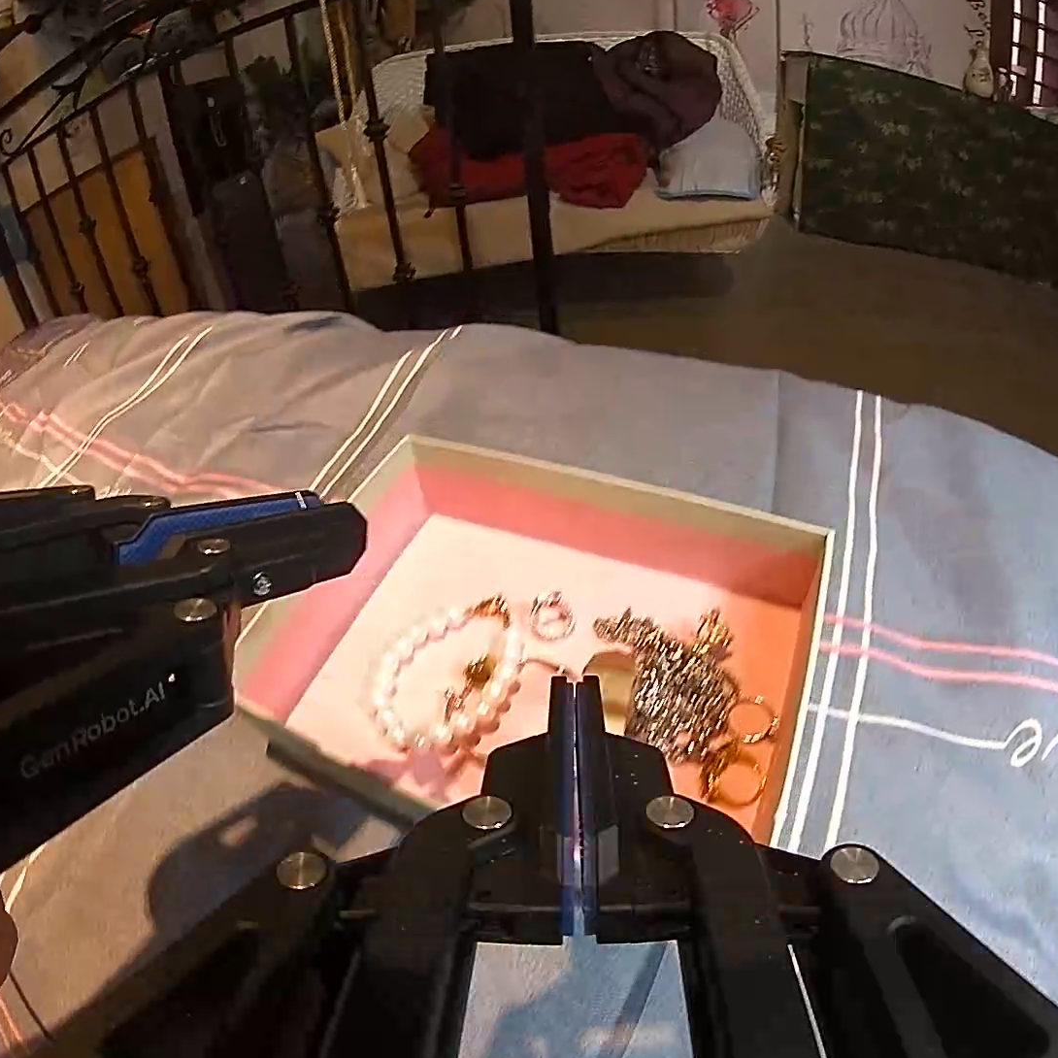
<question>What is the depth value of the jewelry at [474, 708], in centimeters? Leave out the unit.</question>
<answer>23.4</answer>
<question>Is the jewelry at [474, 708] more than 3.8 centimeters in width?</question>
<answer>Yes</answer>
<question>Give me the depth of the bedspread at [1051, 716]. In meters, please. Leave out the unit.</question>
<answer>0.190</answer>
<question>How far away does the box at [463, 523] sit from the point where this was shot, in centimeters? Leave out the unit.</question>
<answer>30.3</answer>
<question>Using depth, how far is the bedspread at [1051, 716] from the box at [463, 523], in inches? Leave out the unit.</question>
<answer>11.9</answer>
